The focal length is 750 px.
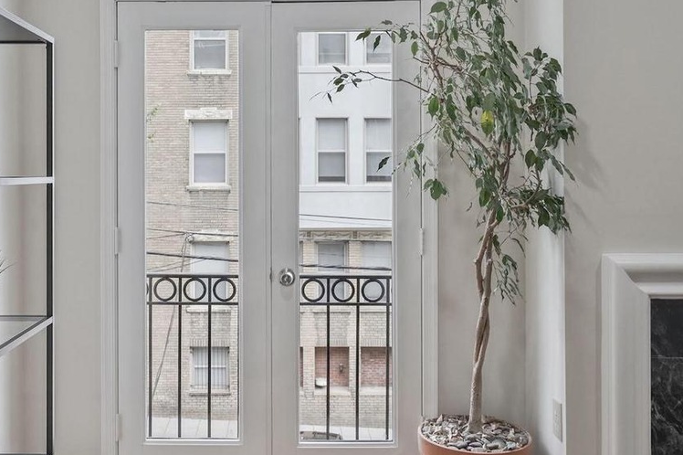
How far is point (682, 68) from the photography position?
8.54ft

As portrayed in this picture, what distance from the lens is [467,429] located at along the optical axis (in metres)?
2.88

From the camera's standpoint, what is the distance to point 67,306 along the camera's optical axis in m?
2.98

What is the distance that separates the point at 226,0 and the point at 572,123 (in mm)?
1385

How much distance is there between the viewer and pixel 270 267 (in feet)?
9.94

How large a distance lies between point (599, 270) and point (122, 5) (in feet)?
6.68

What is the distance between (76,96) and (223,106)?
593mm

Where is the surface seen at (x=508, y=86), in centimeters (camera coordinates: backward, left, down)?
(-252, -55, -47)

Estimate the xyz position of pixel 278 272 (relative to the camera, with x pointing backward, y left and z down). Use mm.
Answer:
(-3032, 254, 179)

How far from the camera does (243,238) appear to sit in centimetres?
301

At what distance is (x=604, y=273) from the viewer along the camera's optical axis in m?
2.62

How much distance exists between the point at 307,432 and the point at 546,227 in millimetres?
1245

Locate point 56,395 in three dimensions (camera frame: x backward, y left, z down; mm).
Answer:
(-2980, 1143, 670)

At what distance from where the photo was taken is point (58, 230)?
2954 millimetres

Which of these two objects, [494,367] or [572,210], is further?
[494,367]

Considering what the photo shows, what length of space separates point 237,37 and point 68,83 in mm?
706

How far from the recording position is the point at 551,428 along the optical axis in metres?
2.82

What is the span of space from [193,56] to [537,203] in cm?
143

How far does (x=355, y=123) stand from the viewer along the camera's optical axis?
9.89 feet
